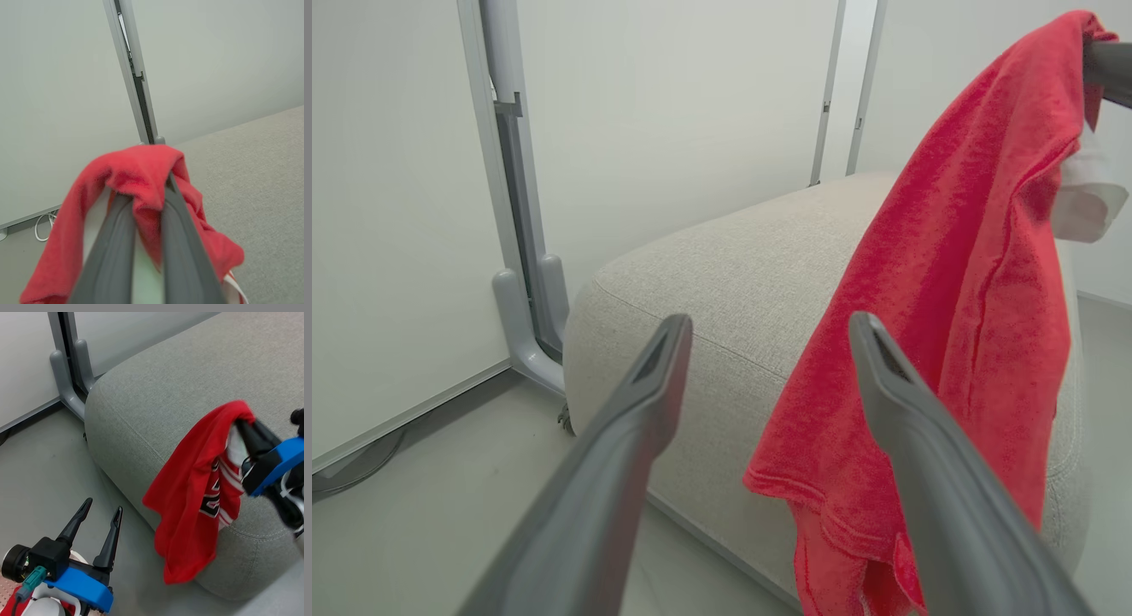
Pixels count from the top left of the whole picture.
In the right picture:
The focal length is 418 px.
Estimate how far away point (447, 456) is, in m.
0.624
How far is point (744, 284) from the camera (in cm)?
44.4
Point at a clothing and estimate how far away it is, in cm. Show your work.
Location: (963, 257)
Edges: (833, 294), (1070, 333)
Span in the image = √((1070 - 833)² + (333 - 294)²) = 240 px
Actual span ≈ 11.1 cm
Distance from the camera = focal length · actual span / span in the image = 418 · 11.1 / 240 = 19.3 cm
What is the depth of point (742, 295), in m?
0.429
